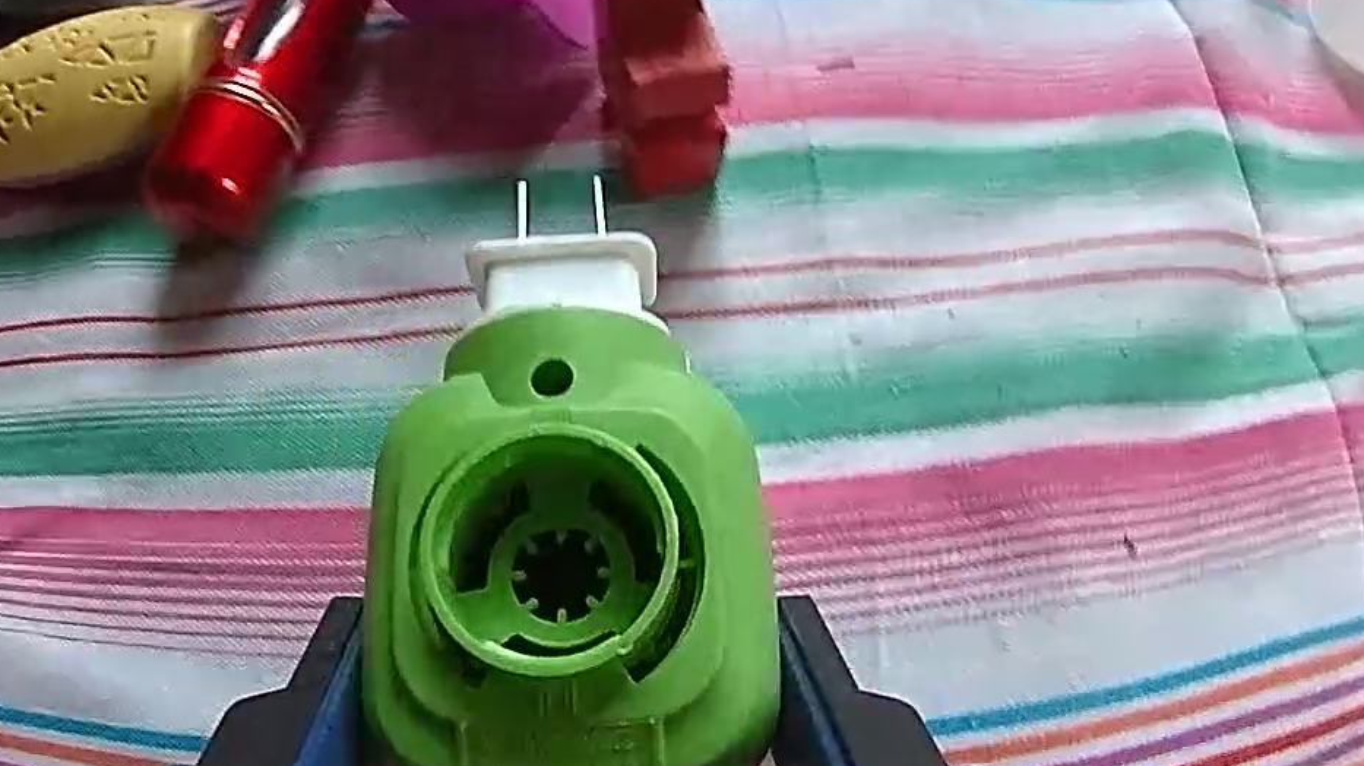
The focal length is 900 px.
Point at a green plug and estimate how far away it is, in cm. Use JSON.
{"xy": [570, 597], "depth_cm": 9.8}
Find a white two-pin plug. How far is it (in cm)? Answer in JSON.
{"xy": [611, 266], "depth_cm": 13.0}
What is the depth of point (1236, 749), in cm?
10.4
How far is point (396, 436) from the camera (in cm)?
11.1
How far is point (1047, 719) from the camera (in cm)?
11.2
